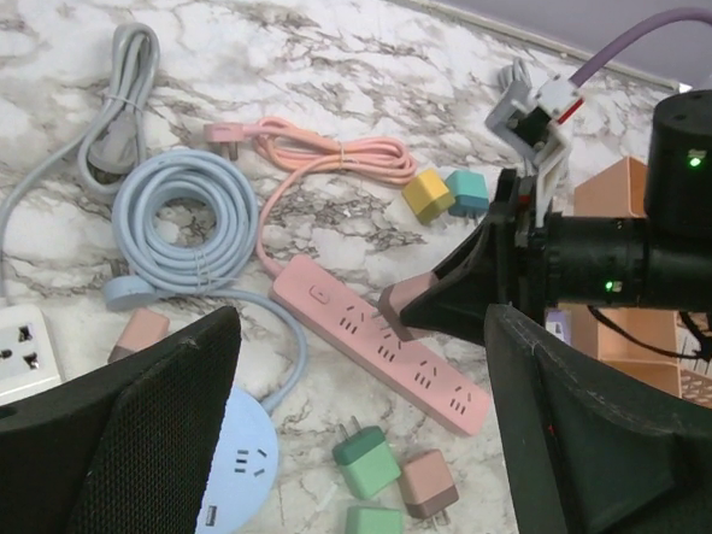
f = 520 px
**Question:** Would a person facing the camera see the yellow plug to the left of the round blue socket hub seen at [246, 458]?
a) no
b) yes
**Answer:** b)

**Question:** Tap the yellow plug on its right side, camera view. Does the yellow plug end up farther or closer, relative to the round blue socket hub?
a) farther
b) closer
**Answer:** b)

